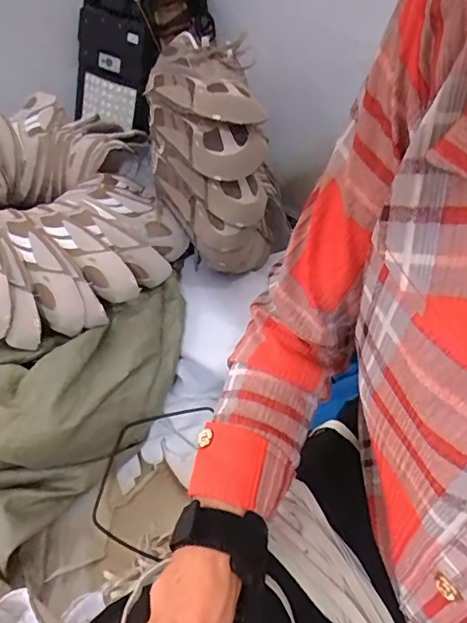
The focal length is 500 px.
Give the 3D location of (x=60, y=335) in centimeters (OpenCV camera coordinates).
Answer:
(-25.9, 3.5, 74.8)

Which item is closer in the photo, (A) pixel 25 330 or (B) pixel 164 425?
(A) pixel 25 330

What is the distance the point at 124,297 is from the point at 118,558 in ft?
1.252

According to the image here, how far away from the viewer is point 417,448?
0.216 meters

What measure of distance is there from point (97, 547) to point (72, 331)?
1.041ft

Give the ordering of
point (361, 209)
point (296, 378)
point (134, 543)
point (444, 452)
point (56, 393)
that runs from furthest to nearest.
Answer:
point (134, 543), point (56, 393), point (296, 378), point (361, 209), point (444, 452)

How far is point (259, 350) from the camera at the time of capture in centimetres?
34.0

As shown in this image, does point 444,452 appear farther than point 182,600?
No

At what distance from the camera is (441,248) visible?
0.656 ft

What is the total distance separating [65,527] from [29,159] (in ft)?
1.944

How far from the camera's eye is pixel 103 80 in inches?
49.30

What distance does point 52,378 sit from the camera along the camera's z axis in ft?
2.197

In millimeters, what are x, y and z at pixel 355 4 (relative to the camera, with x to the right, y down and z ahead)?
(302, -764, 1239)

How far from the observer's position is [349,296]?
0.308 m

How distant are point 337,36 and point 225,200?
2.407 feet

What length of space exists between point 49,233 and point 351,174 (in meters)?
0.585

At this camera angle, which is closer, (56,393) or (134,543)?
(56,393)

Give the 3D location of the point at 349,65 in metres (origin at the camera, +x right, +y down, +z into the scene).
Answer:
(0.304, -0.644, 1.305)

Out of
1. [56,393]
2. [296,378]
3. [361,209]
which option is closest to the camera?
[361,209]

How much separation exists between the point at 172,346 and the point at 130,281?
0.409ft

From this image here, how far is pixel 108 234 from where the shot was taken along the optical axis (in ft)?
2.559

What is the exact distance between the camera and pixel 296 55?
3.803 ft

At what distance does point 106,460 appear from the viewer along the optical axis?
758 mm
